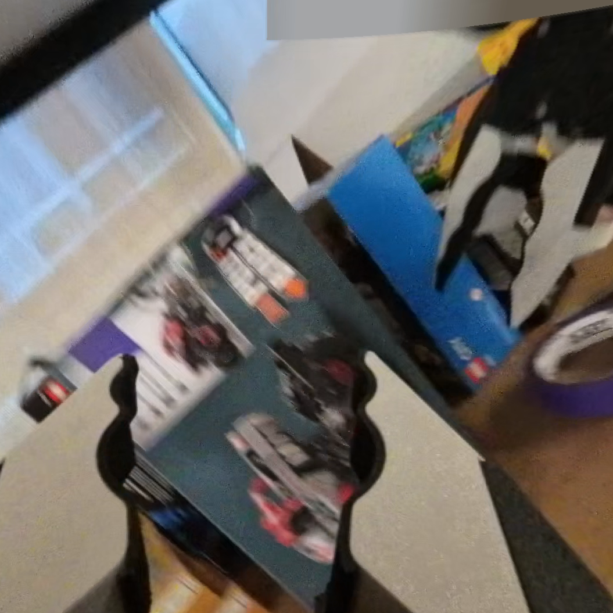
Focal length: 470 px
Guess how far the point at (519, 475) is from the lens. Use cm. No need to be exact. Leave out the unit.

33

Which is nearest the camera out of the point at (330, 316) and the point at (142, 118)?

point at (330, 316)

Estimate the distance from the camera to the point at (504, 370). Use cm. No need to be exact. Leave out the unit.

44

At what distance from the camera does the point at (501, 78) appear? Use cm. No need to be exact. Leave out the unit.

32

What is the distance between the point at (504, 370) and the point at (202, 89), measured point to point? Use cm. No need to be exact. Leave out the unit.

70

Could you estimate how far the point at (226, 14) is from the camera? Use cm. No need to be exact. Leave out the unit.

90

